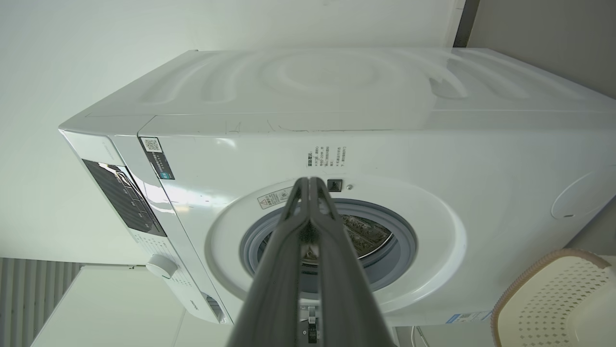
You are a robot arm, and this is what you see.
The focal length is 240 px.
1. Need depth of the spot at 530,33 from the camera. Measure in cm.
about 53.0 centimetres
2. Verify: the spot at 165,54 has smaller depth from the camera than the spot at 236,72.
no
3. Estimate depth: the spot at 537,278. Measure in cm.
about 39.3 centimetres
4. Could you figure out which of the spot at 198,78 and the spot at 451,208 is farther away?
the spot at 198,78
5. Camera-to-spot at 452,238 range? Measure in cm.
about 43.5 centimetres
